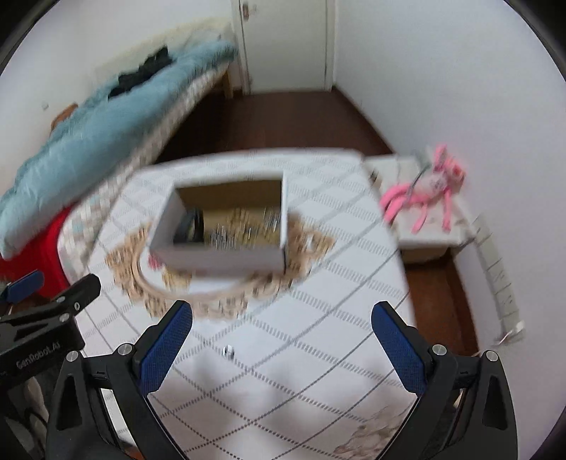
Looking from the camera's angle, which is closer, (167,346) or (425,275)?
(167,346)

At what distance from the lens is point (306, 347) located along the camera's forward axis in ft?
0.774

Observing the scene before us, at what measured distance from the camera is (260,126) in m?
1.398

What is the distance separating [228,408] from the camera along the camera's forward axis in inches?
7.64

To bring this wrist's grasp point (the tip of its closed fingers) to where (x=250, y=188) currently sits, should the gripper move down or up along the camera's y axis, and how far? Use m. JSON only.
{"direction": "up", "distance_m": 0.114}

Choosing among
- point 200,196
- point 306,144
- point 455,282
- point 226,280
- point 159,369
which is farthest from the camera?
point 306,144

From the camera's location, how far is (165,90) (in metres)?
0.618

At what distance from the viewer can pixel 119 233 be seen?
0.349m

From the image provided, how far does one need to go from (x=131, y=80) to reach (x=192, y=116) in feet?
2.562

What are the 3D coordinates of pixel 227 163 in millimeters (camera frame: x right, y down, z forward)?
(-114, -164, 439)

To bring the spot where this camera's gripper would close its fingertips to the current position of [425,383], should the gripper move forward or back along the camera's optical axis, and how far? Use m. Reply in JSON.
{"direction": "back", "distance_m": 0.077}

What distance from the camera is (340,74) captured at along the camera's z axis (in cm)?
157.0

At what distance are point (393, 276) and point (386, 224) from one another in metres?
0.094

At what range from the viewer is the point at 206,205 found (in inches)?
13.50

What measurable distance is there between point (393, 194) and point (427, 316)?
46.5cm

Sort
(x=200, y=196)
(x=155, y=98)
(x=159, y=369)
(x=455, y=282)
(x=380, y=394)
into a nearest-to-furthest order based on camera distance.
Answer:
(x=159, y=369), (x=380, y=394), (x=200, y=196), (x=155, y=98), (x=455, y=282)

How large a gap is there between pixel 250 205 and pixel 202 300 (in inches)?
6.53

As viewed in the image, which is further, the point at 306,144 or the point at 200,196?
the point at 306,144

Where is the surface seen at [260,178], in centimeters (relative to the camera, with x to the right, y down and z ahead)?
(-3.0, -8.9, 30.2)

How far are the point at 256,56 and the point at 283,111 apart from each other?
75.2cm

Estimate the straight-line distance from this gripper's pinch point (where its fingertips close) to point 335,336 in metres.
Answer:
0.152

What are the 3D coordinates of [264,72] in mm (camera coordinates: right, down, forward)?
(-169, -1655, 1680)

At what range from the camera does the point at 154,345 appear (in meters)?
0.068

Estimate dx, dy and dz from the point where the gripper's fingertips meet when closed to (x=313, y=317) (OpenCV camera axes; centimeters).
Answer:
(3.9, 5.9, 12.7)

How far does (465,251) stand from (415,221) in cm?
25.1

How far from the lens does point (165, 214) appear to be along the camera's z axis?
283 mm

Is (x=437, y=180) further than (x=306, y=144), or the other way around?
(x=306, y=144)
